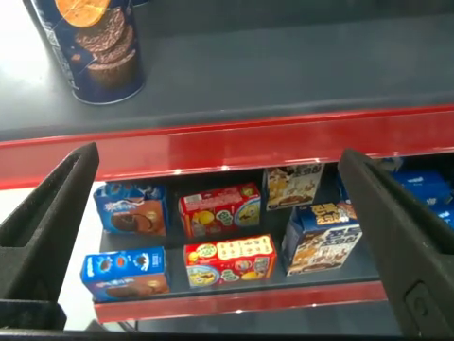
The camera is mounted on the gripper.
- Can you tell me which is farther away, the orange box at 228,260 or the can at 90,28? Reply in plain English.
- The orange box lies farther out.
